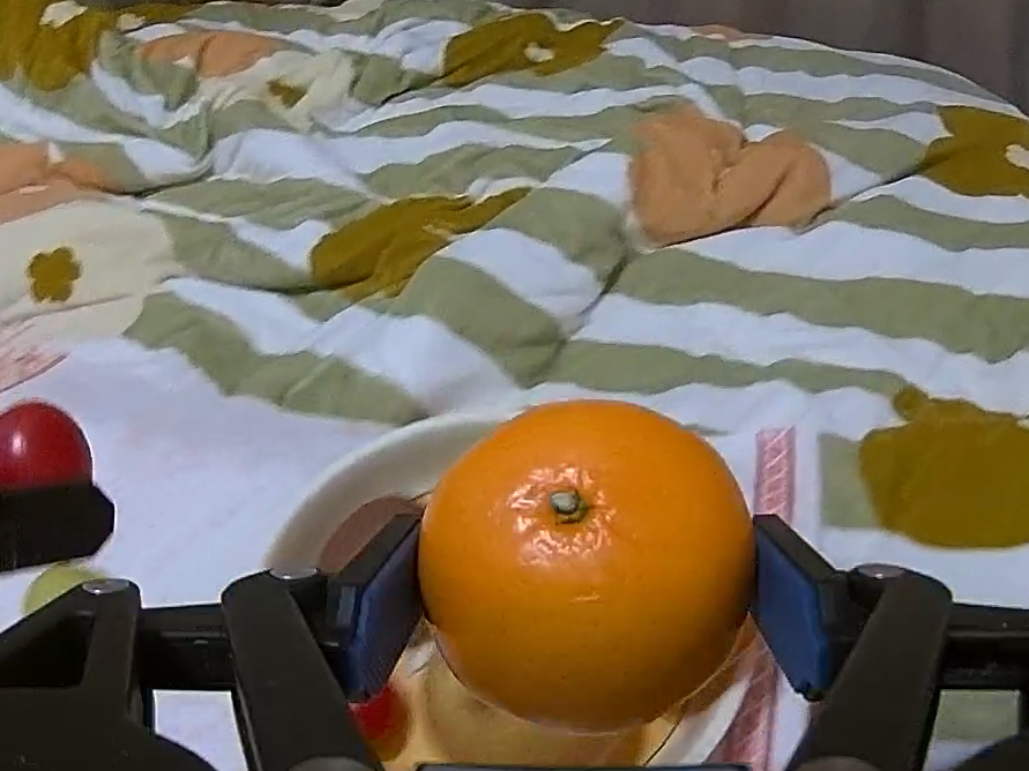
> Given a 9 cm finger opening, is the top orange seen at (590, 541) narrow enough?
yep
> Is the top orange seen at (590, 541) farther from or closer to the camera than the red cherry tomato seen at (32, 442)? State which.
closer
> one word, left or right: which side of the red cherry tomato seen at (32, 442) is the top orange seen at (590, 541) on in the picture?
right
